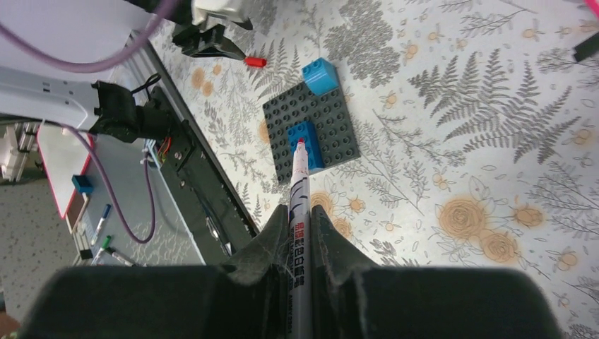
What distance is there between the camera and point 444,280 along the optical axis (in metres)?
0.032

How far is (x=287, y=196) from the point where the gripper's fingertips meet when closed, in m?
0.295

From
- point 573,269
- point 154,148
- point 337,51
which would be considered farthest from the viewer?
point 154,148

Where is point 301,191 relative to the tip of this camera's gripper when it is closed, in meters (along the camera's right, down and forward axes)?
(0.001, -0.010, -0.006)

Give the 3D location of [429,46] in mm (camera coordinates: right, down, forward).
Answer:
(142, -142, 339)

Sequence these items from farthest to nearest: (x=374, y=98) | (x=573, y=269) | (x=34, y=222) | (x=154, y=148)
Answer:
(x=34, y=222) → (x=154, y=148) → (x=374, y=98) → (x=573, y=269)

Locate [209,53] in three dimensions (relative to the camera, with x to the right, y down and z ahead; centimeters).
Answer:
(-12.2, -15.8, 40.0)

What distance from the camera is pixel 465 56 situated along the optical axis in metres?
0.318

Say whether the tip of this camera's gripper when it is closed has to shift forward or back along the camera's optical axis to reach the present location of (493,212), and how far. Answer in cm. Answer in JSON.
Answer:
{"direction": "forward", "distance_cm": 14.8}

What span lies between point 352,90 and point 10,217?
8.562 feet

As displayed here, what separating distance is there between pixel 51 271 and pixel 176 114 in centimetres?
201.9

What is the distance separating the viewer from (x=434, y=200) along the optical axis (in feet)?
1.080

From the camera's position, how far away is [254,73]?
19.42 inches

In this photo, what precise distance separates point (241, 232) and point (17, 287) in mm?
2121

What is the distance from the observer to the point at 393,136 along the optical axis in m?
0.358

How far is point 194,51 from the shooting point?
38.1 cm

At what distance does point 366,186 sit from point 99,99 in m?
0.446

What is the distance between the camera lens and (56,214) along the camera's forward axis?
2.179 meters

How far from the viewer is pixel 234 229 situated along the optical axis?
501 millimetres

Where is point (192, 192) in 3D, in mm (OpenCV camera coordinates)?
(-204, 36, 566)

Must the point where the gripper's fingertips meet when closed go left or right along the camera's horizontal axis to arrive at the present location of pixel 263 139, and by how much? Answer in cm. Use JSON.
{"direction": "left", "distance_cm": 6.0}

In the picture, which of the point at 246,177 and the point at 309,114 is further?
the point at 246,177

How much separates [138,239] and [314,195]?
1.552 ft

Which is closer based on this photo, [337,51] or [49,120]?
[337,51]

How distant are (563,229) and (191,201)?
1.746 ft

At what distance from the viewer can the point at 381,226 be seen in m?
0.362

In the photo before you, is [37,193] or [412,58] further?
[37,193]
